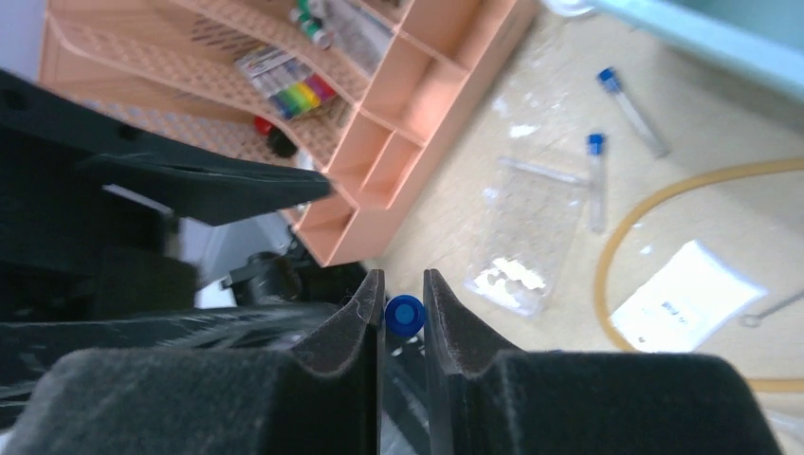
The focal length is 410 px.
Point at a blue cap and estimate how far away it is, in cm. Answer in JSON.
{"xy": [406, 308], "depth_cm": 12.2}
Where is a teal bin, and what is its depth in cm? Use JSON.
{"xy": [752, 51], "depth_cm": 18.1}
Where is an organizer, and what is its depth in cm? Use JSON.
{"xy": [140, 56], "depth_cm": 43.9}
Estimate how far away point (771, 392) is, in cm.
29.7
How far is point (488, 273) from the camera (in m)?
0.43
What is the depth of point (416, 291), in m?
0.49
